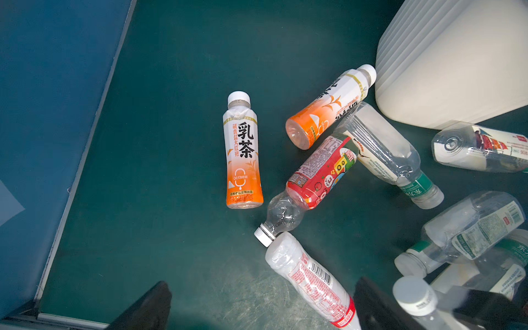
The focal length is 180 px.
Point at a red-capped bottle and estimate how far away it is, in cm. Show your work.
Location: (311, 282)
Edge pixels: (303, 298), (329, 272)
Size in pixels = sqrt((329 - 303)^2 + (298 - 272)^2) = 37 px
Actual size ≈ 5.2 cm
Distance = focal length * actual size / size in pixels = 180 * 5.2 / 37 = 25.3 cm
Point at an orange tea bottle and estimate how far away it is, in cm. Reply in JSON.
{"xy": [242, 154], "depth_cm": 29.1}
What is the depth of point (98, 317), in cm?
28.9
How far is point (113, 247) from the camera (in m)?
0.306
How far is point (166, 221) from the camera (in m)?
0.317
